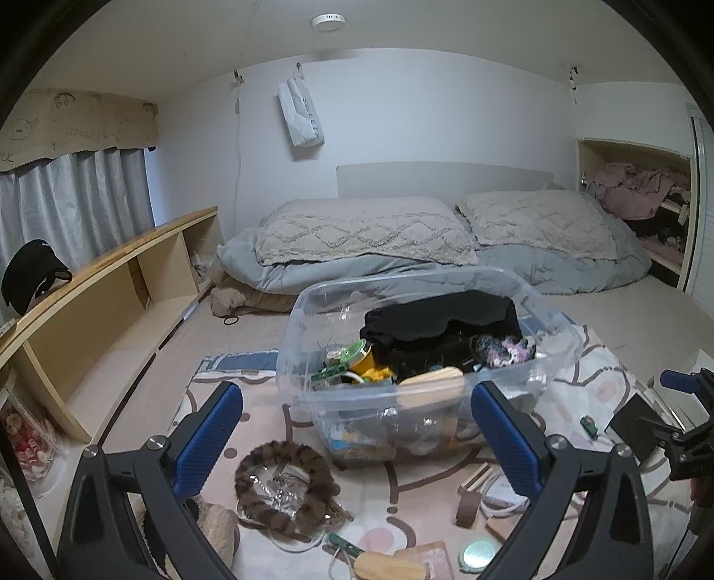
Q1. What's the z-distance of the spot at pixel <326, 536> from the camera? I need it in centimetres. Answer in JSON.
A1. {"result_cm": 26}

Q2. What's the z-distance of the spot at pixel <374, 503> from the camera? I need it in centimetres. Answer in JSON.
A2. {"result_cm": 31}

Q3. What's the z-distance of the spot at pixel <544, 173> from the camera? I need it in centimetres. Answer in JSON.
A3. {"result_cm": 108}

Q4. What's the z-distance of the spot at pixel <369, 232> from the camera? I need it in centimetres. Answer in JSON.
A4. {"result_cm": 81}

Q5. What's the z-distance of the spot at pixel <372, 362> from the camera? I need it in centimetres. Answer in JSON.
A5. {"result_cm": 39}

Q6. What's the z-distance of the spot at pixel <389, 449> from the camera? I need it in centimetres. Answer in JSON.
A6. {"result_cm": 35}

